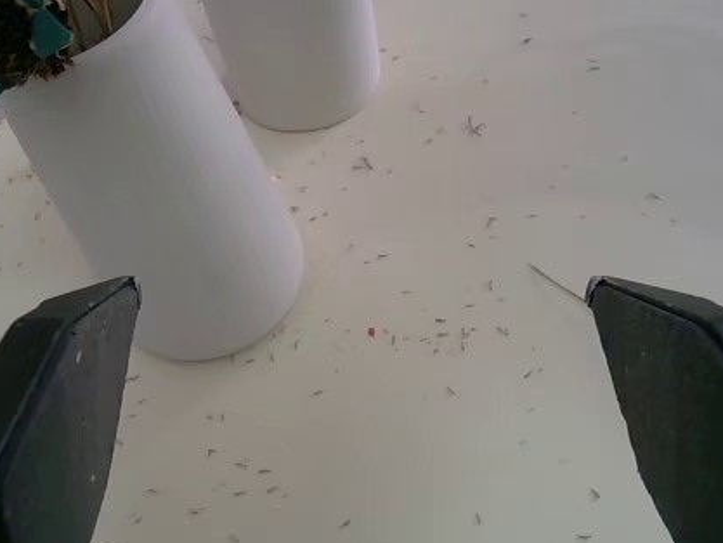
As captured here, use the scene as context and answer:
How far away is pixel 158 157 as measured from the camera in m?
0.195

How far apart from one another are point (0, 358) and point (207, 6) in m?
0.253

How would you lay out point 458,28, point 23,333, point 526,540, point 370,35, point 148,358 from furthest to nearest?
1. point 458,28
2. point 370,35
3. point 148,358
4. point 526,540
5. point 23,333

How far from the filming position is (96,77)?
0.170m

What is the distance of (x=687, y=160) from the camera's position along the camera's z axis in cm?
29.9

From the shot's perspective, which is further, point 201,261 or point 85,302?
point 201,261

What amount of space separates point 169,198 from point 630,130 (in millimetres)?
210

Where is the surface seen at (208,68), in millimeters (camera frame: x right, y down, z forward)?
(-46, -62, 203)

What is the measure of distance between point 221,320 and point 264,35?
0.415 feet

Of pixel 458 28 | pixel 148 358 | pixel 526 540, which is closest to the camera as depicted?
pixel 526 540

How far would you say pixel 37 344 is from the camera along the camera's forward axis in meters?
0.072

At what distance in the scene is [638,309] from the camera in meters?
0.093

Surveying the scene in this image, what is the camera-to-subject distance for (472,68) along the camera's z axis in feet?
1.130

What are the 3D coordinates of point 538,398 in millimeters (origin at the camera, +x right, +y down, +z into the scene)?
(62, 45, 250)

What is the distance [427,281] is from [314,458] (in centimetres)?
8.4

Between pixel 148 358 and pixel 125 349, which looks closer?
pixel 125 349

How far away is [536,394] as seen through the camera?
251 millimetres

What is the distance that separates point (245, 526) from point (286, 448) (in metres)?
0.030

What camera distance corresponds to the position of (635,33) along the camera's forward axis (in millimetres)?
345

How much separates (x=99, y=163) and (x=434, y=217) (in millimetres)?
152

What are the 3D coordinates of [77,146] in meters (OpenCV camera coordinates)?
(-0.079, -0.035, 0.183)

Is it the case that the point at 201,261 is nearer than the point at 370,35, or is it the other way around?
the point at 201,261

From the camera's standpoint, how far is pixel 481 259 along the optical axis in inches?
11.15
